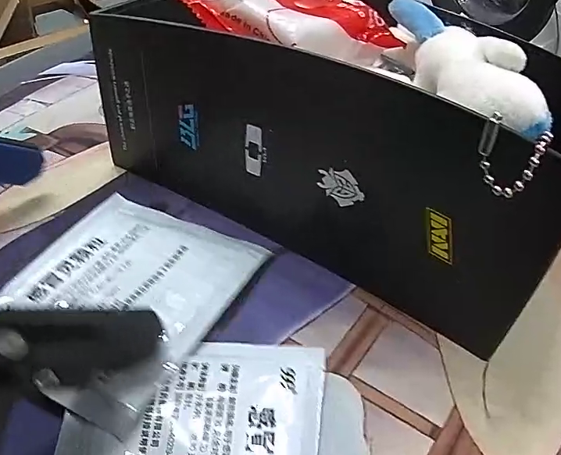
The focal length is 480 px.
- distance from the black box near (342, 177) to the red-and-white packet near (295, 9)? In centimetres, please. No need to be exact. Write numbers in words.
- Seven centimetres
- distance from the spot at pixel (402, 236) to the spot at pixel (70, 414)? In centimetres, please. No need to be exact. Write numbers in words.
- Eleven centimetres
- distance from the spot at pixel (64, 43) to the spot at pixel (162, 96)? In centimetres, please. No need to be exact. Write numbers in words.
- Twenty-eight centimetres
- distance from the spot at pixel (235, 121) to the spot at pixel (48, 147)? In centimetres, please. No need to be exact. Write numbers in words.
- Thirteen centimetres
